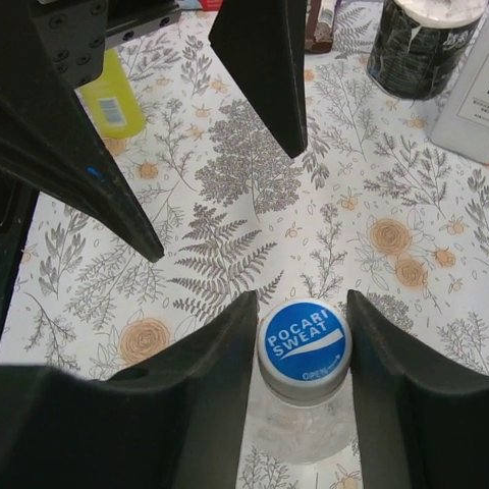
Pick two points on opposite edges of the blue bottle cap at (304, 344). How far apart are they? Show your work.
Physical span ~ 3.1 cm
Endpoints: (304, 300), (304, 403)
Apparent span = 403 - 300 = 103 px
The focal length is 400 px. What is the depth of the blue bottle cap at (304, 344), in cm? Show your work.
Depth = focal length * physical span / apparent span = 400 * 3.1 / 103 = 12.0 cm
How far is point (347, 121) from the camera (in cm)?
45.2
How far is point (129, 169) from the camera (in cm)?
40.1
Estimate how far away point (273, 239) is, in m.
0.38
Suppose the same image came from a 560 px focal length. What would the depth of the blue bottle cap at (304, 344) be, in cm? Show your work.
Depth = focal length * physical span / apparent span = 560 * 3.1 / 103 = 16.9 cm
